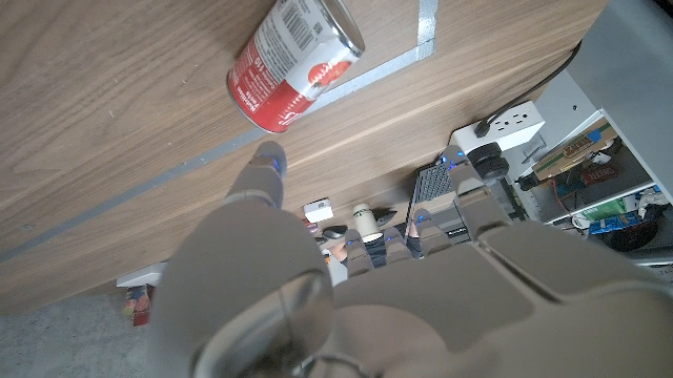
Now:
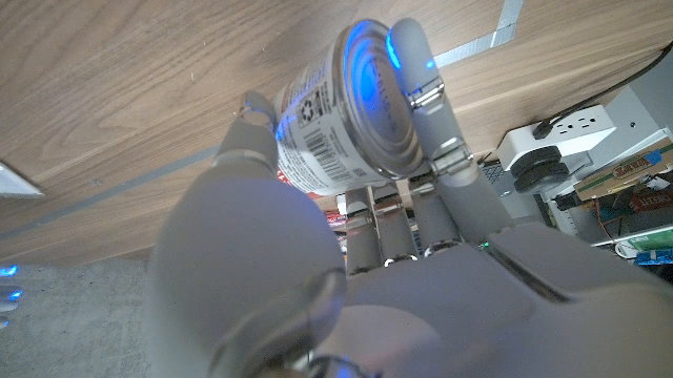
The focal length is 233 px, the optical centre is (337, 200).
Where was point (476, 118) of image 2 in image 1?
[420, 123]
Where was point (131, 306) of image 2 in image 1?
[99, 344]
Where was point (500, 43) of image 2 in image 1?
[424, 56]
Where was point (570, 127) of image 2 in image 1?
[506, 124]
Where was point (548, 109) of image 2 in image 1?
[485, 109]
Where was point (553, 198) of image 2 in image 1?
[516, 180]
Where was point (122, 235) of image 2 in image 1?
[74, 274]
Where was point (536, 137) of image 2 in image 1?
[478, 135]
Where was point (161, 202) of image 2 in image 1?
[110, 236]
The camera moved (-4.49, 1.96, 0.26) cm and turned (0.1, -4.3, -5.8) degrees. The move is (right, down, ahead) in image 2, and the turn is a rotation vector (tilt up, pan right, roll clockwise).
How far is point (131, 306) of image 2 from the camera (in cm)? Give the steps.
In image 1: (99, 344)
Lens distortion: small, but non-square pixels can throw off triangulation
Depth ≈ 94.7 cm
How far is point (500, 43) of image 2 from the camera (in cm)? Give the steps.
In image 1: (424, 56)
Lens distortion: small, but non-square pixels can throw off triangulation
Depth ≈ 25.9 cm
